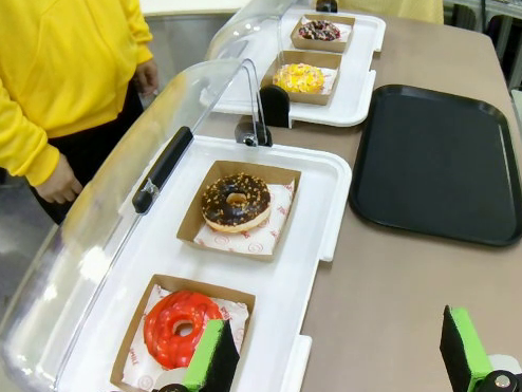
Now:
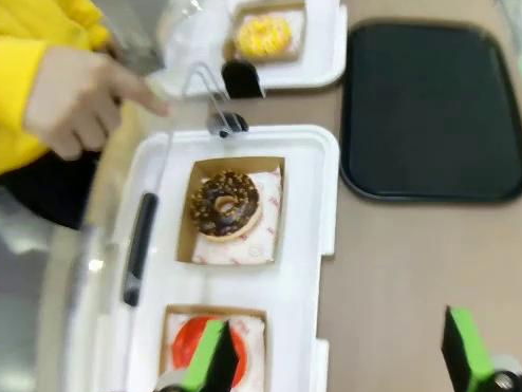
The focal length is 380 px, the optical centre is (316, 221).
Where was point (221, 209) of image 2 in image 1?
[232, 203]
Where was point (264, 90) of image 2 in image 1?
[292, 120]
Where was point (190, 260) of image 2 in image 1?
[190, 240]
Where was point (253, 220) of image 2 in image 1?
[260, 218]
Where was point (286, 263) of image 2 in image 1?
[284, 262]
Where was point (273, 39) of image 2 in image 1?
[308, 82]
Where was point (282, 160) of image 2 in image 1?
[298, 174]
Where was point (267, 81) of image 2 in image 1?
[296, 114]
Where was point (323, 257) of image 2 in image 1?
[321, 262]
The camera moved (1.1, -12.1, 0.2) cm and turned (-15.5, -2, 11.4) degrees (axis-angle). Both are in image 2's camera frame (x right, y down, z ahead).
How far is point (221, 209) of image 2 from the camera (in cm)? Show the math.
Match in image 1: (232, 203)
Lens distortion: small
Without the rotation = (232, 203) rotated by (15.5, 2, -11.4) degrees = (230, 114)
Disparity in y = 114 − 209 = -95 px
Pixels from centre = 114 − 221 = -107 px
Depth = (focal length × move down − pixels from centre × move ahead) / disparity = (380 × (-12.1) − (-107) × 0.2) / (-95) = (-4598 − (-21.4)) / (-95) = -4576.6 / (-95) = 48.2 cm
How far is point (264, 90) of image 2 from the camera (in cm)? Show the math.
Match in image 1: (292, 120)
Lens distortion: too large to triangulate
Depth by eye ≈ 57.6 cm
